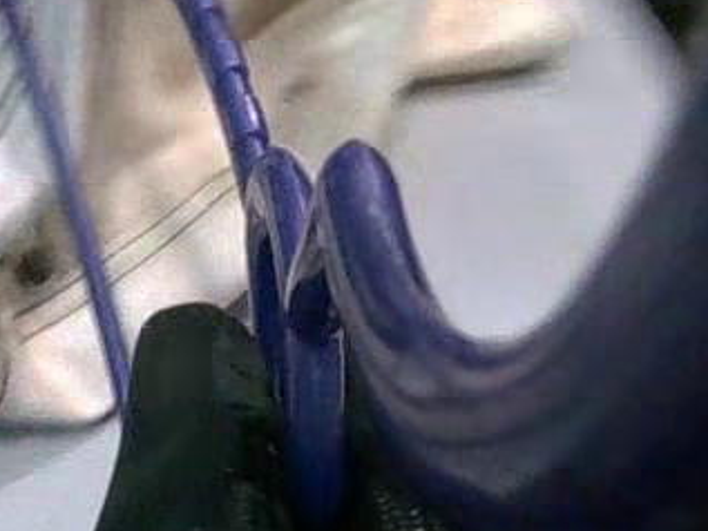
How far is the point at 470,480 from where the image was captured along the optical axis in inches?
2.49

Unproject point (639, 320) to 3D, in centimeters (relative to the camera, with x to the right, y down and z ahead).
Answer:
(1.6, 0.3, 5.4)

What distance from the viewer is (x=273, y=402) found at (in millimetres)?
74

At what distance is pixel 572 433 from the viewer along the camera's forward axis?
57mm

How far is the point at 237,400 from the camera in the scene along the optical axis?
0.071 m

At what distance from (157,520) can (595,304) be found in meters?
0.032

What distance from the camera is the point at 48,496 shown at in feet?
0.633

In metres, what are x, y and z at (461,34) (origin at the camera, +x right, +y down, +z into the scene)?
(0.042, -0.094, 0.382)

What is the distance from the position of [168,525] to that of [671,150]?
39 mm

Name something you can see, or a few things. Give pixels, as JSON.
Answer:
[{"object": "blue hanger", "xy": [659, 358]}]

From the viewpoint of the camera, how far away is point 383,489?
0.217ft

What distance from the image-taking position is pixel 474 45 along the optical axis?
378mm

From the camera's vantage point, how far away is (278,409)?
0.074 meters
